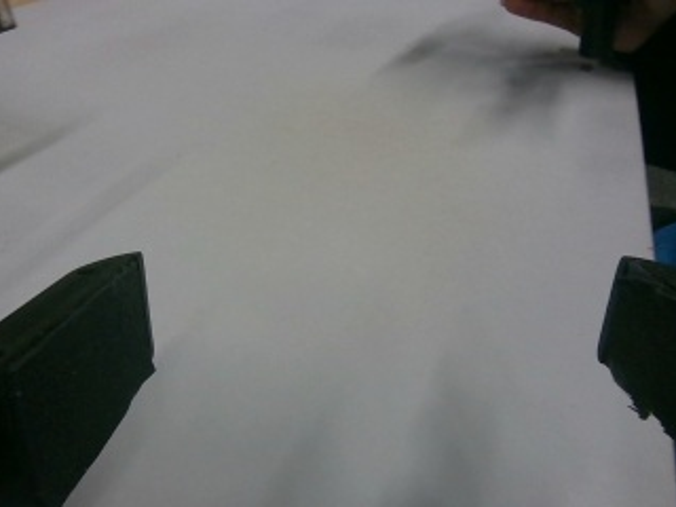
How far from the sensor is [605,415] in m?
0.150

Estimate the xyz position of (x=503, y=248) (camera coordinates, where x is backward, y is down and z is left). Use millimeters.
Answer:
(-210, -2, -75)

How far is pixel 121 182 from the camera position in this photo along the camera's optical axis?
0.227 metres

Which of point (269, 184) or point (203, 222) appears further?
point (269, 184)

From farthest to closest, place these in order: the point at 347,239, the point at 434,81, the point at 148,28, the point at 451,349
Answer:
the point at 148,28 → the point at 434,81 → the point at 347,239 → the point at 451,349

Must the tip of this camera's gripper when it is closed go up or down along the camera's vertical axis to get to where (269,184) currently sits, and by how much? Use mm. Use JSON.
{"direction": "up", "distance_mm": 42}

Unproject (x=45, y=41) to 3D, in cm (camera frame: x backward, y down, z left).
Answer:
(-34.4, -16.2, 22.4)

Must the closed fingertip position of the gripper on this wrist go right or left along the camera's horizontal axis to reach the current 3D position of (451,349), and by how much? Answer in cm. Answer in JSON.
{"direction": "right", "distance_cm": 3.3}

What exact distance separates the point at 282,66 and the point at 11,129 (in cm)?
18.0

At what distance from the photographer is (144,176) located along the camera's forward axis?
0.232 m

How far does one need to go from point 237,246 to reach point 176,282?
31mm

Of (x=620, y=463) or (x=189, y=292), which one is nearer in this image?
(x=620, y=463)

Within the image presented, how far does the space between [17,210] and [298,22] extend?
0.300 m

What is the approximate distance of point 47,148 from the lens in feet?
0.798

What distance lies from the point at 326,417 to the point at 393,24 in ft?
1.281

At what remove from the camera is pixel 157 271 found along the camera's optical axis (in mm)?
185

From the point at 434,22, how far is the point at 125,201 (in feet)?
1.153

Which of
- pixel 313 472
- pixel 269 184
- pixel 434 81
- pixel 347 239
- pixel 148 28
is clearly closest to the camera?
pixel 313 472

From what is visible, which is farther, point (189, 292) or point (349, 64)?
point (349, 64)

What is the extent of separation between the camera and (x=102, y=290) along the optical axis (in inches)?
2.86

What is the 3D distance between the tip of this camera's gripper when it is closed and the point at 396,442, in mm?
57

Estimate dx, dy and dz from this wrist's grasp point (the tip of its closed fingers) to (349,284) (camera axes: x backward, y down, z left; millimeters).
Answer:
(-73, 5, 3)

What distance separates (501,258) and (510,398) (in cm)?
7.0

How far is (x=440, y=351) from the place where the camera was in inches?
6.52

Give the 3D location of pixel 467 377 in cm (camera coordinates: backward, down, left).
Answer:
(-15.8, 4.3, -4.5)

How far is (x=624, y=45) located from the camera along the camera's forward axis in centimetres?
35.4

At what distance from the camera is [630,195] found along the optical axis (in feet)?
0.812
